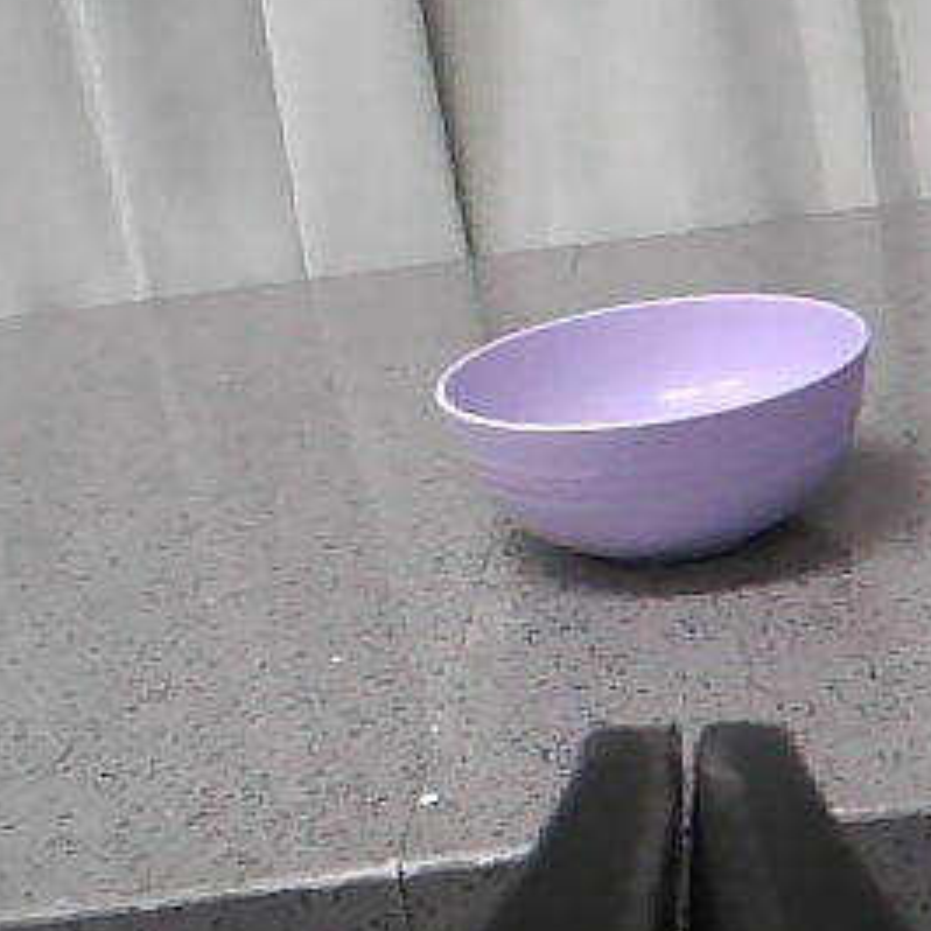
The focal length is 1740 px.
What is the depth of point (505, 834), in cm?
39.0
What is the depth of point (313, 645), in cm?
50.3
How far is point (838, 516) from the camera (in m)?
0.544
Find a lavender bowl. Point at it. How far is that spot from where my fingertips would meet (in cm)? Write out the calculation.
Where the fingertips would meet: at (693, 856), depth ≈ 12.0 cm
Lavender bowl: at (649, 425), depth ≈ 47.0 cm
Ahead = object depth - fingertip depth = 47.0 - 12.0 = 35.0 cm
Right of the fingertips ≈ -1.2 cm
Down from the fingertips ≈ -2.9 cm
Distance = √(ahead² + right² + down²) = √(35.0² + (-1.2)² + (-2.9)²) = 35.1 cm
